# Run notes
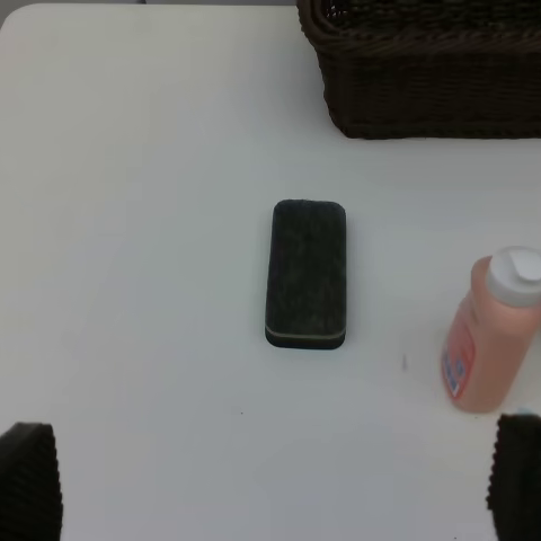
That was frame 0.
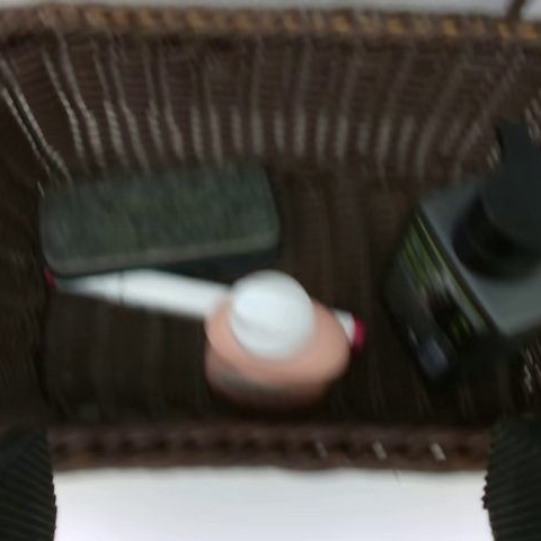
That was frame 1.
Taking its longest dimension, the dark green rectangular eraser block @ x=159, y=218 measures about 127 mm.
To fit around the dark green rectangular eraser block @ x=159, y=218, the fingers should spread 55 mm.
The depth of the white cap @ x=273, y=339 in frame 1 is 312 mm.
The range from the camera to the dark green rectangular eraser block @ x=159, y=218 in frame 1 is 371 mm.
